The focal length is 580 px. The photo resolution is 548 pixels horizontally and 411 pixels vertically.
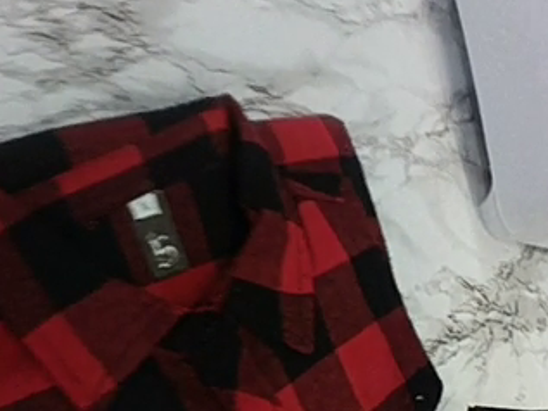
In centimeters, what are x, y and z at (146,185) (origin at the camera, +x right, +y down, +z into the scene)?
(-5.5, -0.9, 25.0)

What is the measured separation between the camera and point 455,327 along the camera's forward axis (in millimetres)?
392

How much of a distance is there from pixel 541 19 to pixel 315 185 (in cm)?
21.9

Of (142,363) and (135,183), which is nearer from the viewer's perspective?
(142,363)

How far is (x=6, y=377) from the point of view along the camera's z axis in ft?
0.65

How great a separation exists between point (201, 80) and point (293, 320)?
5.93 inches

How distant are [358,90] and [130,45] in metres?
0.16

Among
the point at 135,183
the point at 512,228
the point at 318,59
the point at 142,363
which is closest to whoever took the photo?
the point at 142,363

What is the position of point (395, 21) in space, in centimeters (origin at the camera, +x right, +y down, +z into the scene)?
(9.6, -14.7, 44.5)

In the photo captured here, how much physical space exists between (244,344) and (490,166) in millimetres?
298

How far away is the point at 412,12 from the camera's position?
1.511ft

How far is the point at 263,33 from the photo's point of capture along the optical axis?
36.7cm

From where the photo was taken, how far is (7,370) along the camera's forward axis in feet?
0.66

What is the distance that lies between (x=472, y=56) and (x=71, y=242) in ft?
1.17

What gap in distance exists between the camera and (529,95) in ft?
1.29

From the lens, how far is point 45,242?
0.22m

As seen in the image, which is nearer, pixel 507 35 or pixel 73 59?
pixel 73 59

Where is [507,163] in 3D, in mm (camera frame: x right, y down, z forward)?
(173, -35, 412)

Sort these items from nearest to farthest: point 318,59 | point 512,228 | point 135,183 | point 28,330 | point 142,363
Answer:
point 28,330 < point 142,363 < point 135,183 < point 318,59 < point 512,228

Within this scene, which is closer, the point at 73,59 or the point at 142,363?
the point at 142,363

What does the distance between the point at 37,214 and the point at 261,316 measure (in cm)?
10.7

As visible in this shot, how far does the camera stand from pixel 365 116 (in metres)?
0.40

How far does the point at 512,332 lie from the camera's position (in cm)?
42.8
